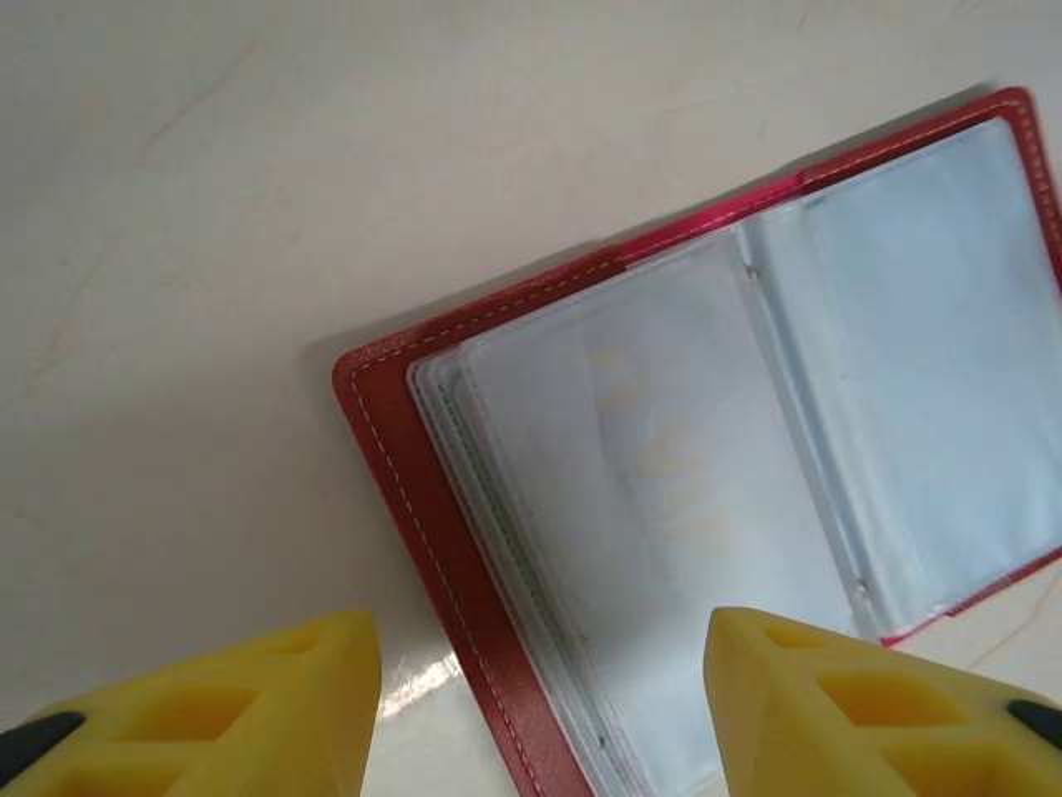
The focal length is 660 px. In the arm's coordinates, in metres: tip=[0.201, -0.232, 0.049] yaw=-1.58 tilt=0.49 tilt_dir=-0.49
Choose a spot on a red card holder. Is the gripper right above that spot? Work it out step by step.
Red card holder: at (374, 394)
Going straight down, the gripper lands at: (504, 580)
Offset right in the image: about -0.023 m
Offset up in the image: about 0.036 m
Image right, in the arm's axes = (cos(yaw), sin(yaw)) = (cos(-1.58), sin(-1.58)) = (-0.009, -1.000)
Image up, in the arm's axes = (-sin(yaw), cos(yaw)) = (1.000, -0.009)
Move = offset right * image right + offset up * image up = -0.023 * (-0.009, -1.000) + 0.036 * (1.000, -0.009) = (0.036, 0.023) m
New position = tip + move = (0.201, -0.232) + (0.036, 0.023) = (0.237, -0.209) m
Distance to move = sqrt(0.036^2 + 0.023^2) = 0.043 m
Lined up (within 0.02 m)? 0.043 >= 0.02, so no
